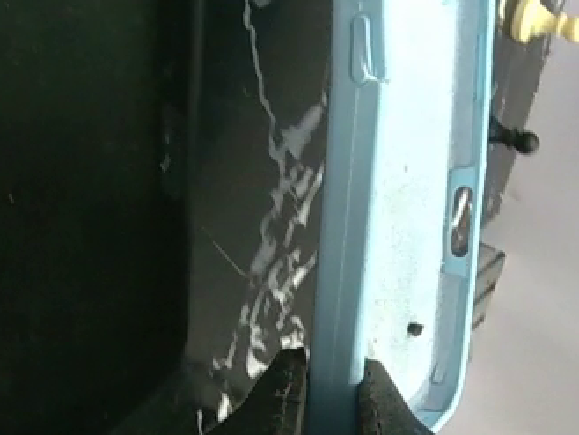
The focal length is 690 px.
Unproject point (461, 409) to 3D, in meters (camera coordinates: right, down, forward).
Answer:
(0.139, 0.154, 0.535)

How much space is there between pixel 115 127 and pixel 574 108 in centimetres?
36.9

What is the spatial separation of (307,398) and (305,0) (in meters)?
0.095

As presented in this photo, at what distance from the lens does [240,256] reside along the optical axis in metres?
0.183

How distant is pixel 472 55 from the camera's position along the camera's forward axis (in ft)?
0.584

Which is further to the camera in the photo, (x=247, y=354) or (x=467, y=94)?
(x=247, y=354)

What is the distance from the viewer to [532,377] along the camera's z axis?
0.495 m

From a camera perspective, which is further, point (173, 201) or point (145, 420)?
point (145, 420)

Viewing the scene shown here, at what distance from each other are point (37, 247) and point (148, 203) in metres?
0.027

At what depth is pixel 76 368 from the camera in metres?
0.138

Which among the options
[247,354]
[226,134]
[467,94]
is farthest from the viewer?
[247,354]

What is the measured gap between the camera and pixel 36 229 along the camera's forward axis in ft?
0.387

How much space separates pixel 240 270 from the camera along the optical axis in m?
0.186

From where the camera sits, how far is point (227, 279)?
0.181 m

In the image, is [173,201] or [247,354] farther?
[247,354]

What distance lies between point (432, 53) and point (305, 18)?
33mm

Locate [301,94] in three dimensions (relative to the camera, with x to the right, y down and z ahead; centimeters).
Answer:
(0.3, -3.2, 18.3)

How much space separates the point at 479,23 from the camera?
0.176 m

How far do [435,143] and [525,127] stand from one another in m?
0.296

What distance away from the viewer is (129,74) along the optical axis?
0.413ft

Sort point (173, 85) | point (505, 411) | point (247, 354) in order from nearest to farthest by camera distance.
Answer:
point (173, 85) < point (247, 354) < point (505, 411)

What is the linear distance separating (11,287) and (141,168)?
0.033 metres

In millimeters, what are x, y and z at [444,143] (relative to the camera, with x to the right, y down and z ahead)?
(40, -19, 178)
